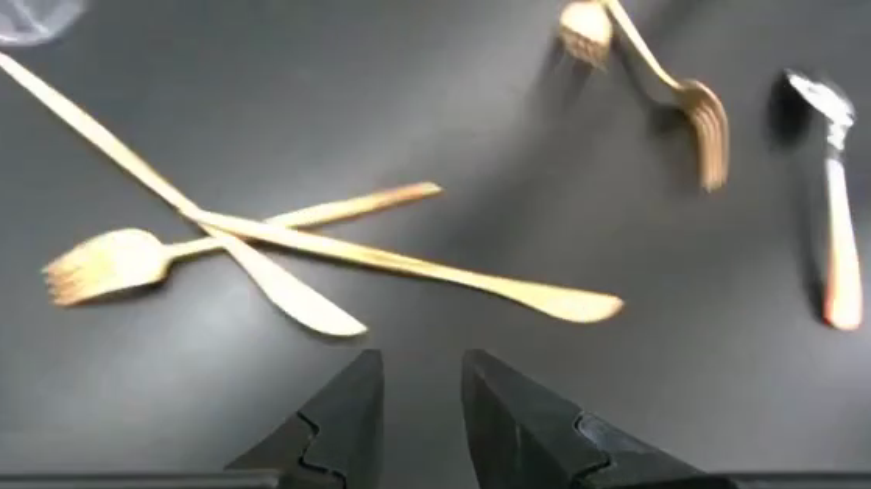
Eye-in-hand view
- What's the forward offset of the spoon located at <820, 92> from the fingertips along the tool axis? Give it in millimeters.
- 251 mm
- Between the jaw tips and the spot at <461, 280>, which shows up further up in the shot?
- the spot at <461, 280>
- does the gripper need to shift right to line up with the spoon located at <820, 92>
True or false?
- true
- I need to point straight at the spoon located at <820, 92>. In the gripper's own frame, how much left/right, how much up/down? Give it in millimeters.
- 276 mm to the right and 62 mm up
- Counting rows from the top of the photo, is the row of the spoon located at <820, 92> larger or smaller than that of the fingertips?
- smaller
